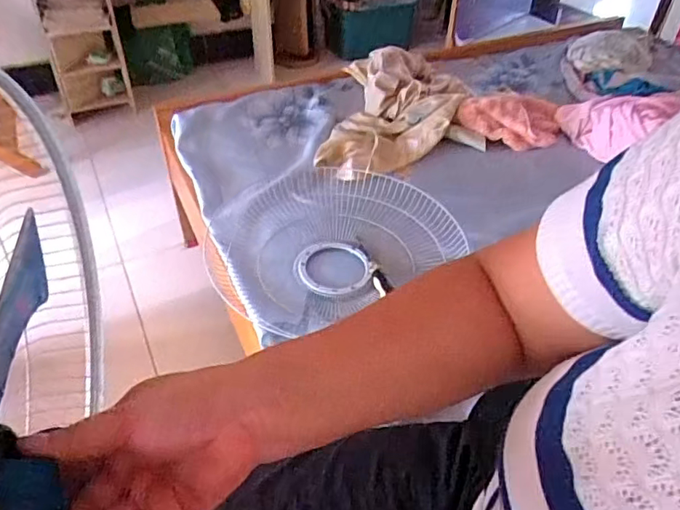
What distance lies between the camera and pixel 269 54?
2.327 metres

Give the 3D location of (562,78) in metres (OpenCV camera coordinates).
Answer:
(0.569, -0.450, 1.416)

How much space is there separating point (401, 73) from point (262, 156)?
0.394m

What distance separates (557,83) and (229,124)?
0.834 meters

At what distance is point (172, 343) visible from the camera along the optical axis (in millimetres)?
1235

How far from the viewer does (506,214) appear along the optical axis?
1.029 meters

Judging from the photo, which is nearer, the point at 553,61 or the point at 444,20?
the point at 553,61

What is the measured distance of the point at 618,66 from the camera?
1411 mm

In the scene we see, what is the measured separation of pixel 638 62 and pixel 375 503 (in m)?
1.394

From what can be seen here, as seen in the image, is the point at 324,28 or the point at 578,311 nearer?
the point at 578,311

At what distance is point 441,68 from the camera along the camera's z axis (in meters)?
1.378

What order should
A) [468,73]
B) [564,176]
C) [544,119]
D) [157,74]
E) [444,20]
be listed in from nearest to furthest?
1. [564,176]
2. [544,119]
3. [468,73]
4. [157,74]
5. [444,20]

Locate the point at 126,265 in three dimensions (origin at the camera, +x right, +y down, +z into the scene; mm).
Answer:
(-575, 29, 1459)

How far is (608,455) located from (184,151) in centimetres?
109.1

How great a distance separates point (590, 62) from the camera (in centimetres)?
143.1

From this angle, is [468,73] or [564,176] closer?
[564,176]

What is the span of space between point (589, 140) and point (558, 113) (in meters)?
0.101

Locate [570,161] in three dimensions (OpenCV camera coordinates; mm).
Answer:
(484, -197, 1164)

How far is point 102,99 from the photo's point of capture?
1.987m

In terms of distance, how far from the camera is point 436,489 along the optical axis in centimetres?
53.5

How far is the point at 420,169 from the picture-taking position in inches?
44.75

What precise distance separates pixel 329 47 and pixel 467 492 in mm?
2271

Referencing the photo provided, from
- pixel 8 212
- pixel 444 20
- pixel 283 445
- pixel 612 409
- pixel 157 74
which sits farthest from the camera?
pixel 444 20
